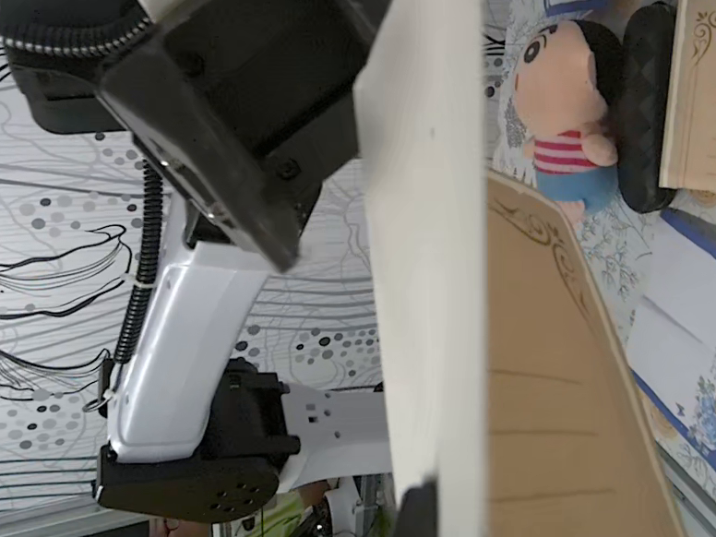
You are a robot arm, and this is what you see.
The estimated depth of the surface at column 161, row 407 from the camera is 40.9 centimeters.
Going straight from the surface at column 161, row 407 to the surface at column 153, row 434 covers 2.3 centimeters.
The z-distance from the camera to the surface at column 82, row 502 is 93.3 centimeters.
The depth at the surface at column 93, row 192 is 75.1 centimeters.
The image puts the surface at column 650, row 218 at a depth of 53.2 centimeters.
